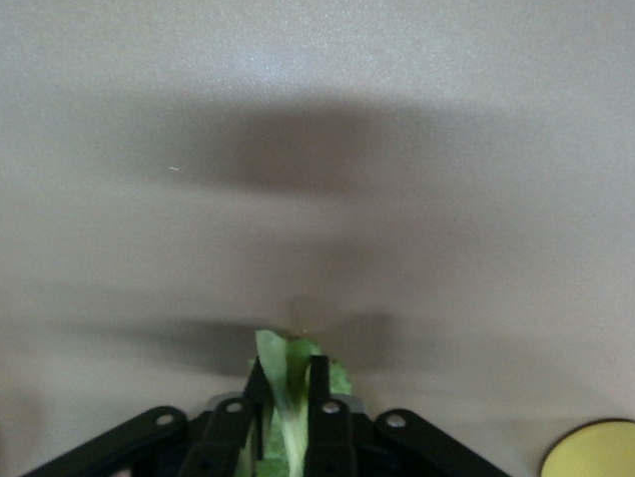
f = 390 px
The distance between the lens and the point at (247, 21) is 0.134 meters.
A straight line from the point at (247, 21) to the lettuce seen at (290, 399) would be 0.138 meters long.
distance from the point at (407, 232) to the point at (46, 142) is roughly 0.146 meters
The image puts the point at (432, 81) at a depth of 0.139 meters.
